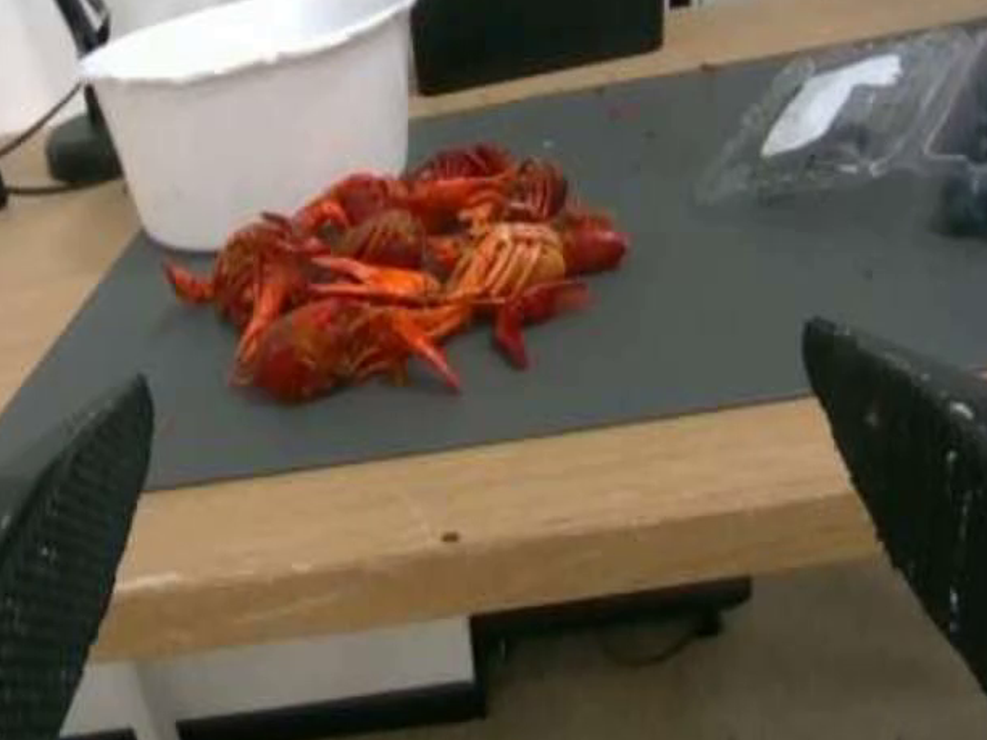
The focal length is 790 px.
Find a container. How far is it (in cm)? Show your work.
Pixel: (239, 105)
Opposite edges: (121, 162), (409, 45)
Span in pixels = sqrt((409 - 121)^2 + (162 - 45)^2) = 311 px
Actual span ≈ 18.9 cm
Distance = focal length * actual span / span in pixels = 790 * 18.9 / 311 = 48.0 cm
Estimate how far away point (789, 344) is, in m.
0.313
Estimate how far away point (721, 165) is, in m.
0.472
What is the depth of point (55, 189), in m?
0.650
